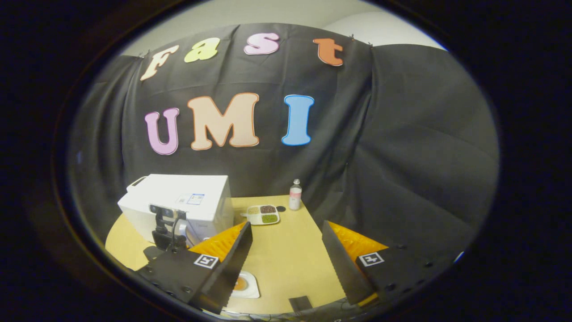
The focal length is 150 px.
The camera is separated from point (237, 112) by 61.2 centimetres.
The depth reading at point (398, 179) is 53.3 centimetres.
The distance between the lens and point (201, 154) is 64.7 centimetres.
